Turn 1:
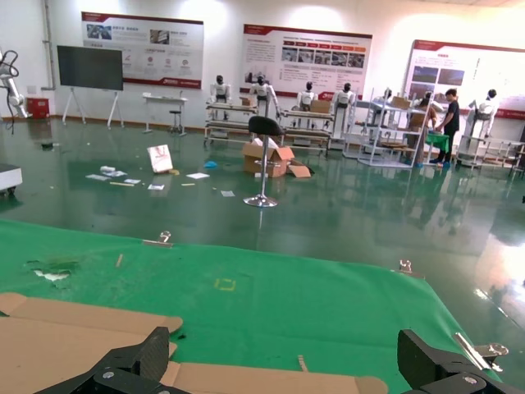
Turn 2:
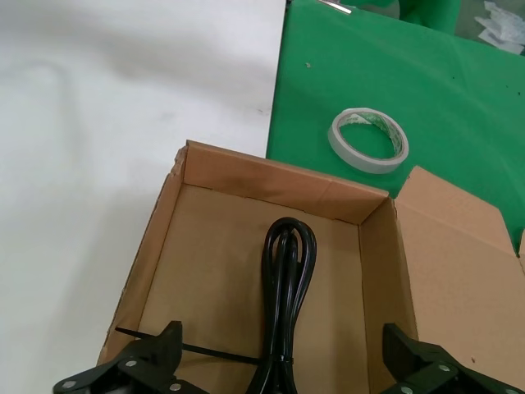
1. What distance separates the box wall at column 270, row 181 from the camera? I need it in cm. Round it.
27
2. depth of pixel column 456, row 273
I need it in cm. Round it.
27
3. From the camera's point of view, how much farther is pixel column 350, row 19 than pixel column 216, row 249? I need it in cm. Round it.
28
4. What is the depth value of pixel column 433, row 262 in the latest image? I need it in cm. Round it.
26
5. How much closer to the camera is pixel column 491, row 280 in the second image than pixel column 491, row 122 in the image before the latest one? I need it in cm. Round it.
364
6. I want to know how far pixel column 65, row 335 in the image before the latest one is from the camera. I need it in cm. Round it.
45
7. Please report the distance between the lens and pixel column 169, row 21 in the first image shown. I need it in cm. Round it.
409
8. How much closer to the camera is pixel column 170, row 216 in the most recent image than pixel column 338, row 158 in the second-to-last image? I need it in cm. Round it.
421
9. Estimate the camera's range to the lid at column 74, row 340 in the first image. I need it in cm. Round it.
44
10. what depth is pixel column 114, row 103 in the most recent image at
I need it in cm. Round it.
33
